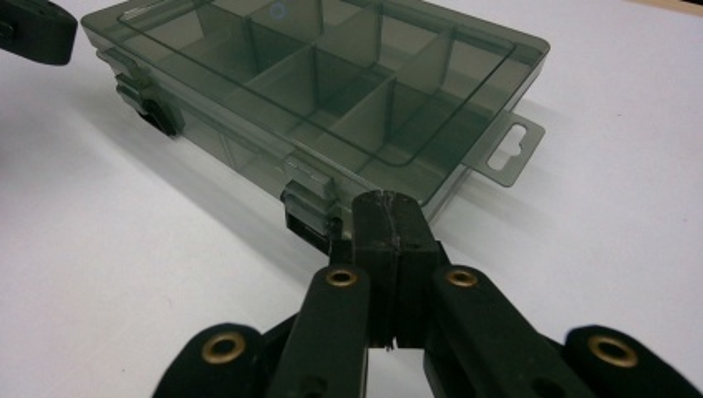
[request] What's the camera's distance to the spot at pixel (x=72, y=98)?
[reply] That's 22.2 cm.
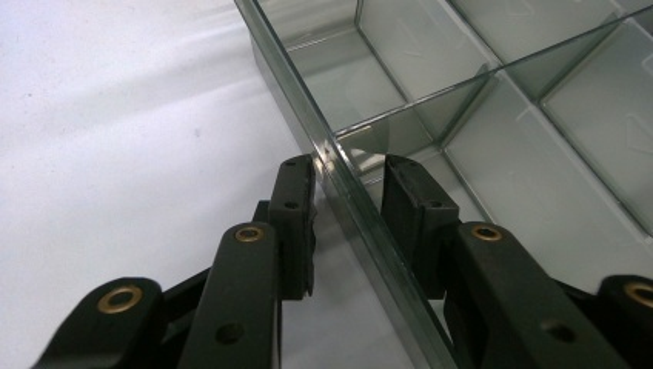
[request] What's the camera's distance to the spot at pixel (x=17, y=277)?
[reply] That's 9.9 cm.
